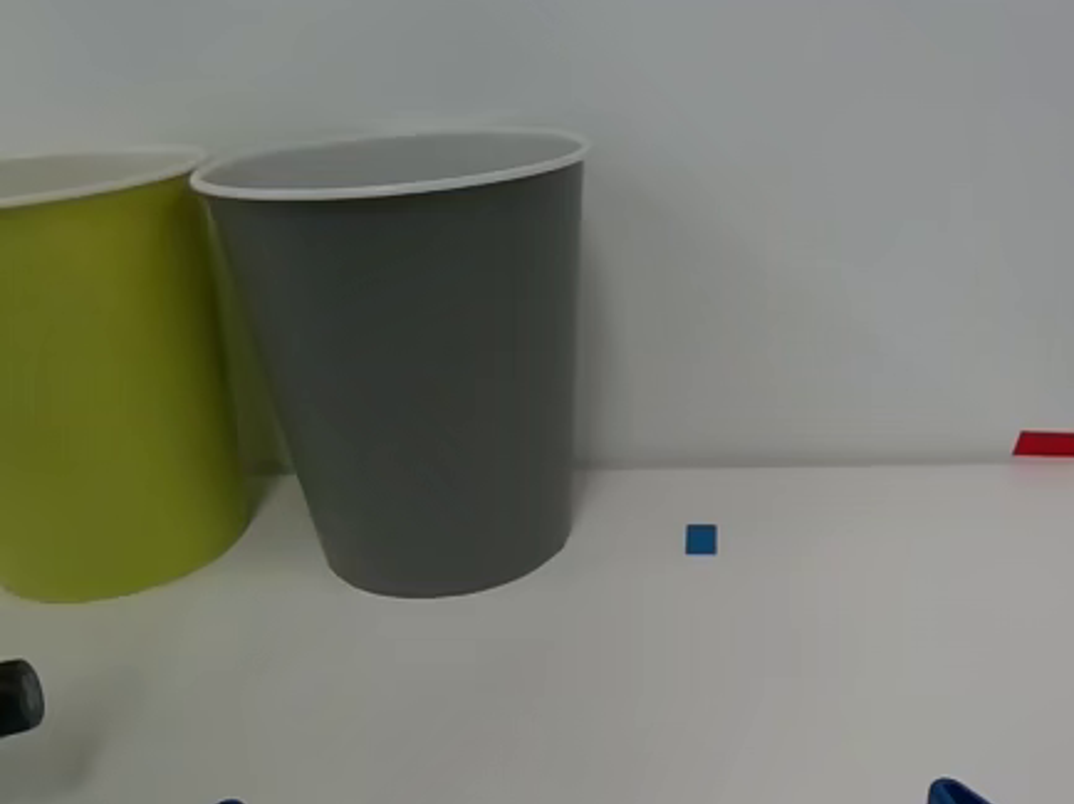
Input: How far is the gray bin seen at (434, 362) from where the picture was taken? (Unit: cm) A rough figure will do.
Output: Approx. 48 centimetres
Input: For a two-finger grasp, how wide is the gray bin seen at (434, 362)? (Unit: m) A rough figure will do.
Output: Approx. 0.17 metres
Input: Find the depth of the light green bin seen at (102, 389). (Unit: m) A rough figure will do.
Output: Approx. 0.55 metres
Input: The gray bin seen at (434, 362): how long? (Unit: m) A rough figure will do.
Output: Approx. 0.29 metres
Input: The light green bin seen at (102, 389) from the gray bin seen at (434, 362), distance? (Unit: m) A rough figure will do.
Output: Approx. 0.21 metres
